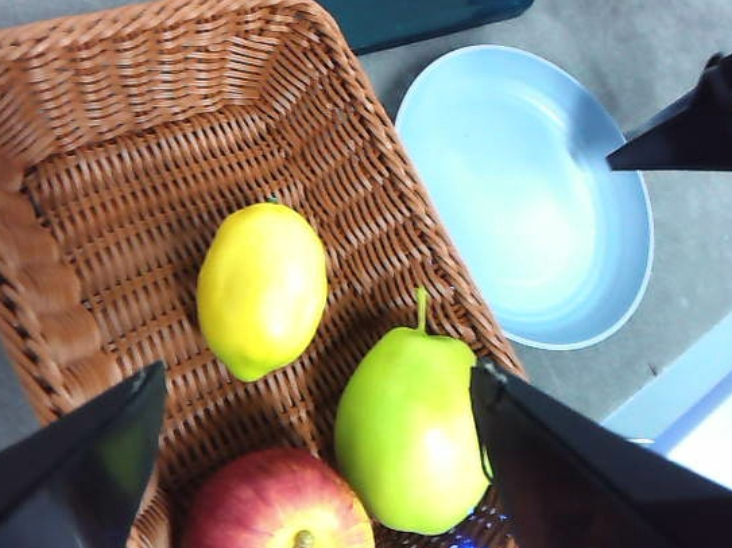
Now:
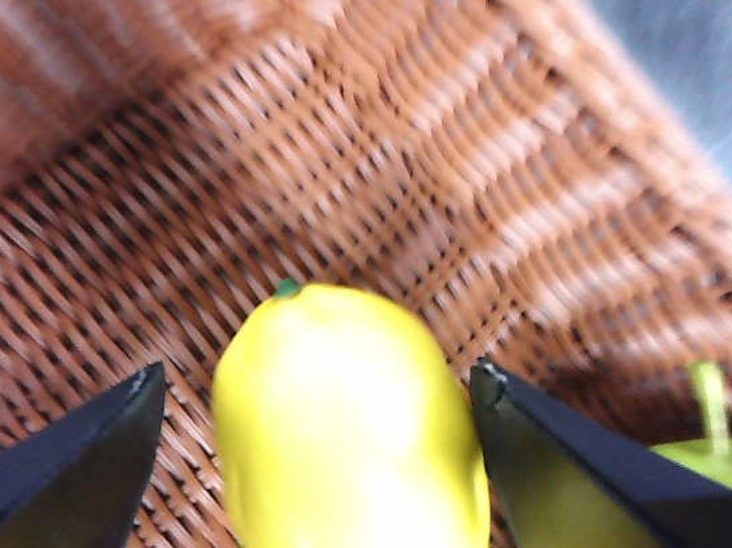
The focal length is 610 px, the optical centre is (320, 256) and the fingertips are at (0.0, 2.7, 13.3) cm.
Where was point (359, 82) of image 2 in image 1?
[290, 146]
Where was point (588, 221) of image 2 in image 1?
[386, 231]
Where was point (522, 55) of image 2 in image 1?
[369, 145]
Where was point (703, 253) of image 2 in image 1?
[430, 248]
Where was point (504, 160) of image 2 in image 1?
[354, 196]
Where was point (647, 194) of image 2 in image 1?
[411, 217]
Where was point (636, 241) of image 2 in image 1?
[405, 242]
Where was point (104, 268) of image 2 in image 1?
[139, 198]
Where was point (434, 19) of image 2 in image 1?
[335, 122]
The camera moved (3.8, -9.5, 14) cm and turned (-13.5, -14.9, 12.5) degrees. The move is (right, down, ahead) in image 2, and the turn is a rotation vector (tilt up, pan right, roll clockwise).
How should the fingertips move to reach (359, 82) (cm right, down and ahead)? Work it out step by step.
Match in image 1: (290, 146)
Lens distortion: small
Without the rotation = (290, 146) rotated by (13.5, 14.9, -12.5) degrees = (411, -23)
Parallax in y = -23 - 82 = -105 px
Pixels from centre = -23 - 256 = -279 px
Depth = (focal length · move down - pixels from centre · move ahead) / parallax = (610 · (-9.5) - (-279) · 14) / (-105) = (-5795 - (-3906)) / (-105) = -1889 / (-105) = 18.0 cm
Right of the camera = (x - centre x) · depth / focal length = (359 - 320) · 18.0 / 610 = 1.2 cm
Down from the camera = (y - centre y) · depth / focal length = (82 - 256) · 18.0 / 610 = -5.1 cm
Offset = (right, down, depth) - fingertips = (1.2, -5.1, 18.0) - (0.0, 2.7, 13.3) = (1.2, -7.8, 4.7) cm
Between the fingers? no
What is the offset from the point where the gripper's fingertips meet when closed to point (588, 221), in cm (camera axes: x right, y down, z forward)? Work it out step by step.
Match in image 1: (386, 231)
Lens distortion: small
Without the rotation = (386, 231) rotated by (13.5, 14.9, -12.5) degrees = (536, 42)
Parallax in y = 42 - 221 = -179 px
Pixels from centre = 42 - 256 = -214 px
Depth = (focal length · move down - pixels from centre · move ahead) / parallax = (610 · (-9.5) - (-214) · 14) / (-179) = (-5795 - (-2996)) / (-179) = -2799 / (-179) = 15.6 cm
Right of the camera = (x - centre x) · depth / focal length = (588 - 320) · 15.6 / 610 = 6.9 cm
Down from the camera = (y - centre y) · depth / focal length = (221 - 256) · 15.6 / 610 = -0.9 cm
Offset = (right, down, depth) - fingertips = (6.9, -0.9, 15.6) - (0.0, 2.7, 13.3) = (6.9, -3.6, 2.3) cm
Between the fingers? no
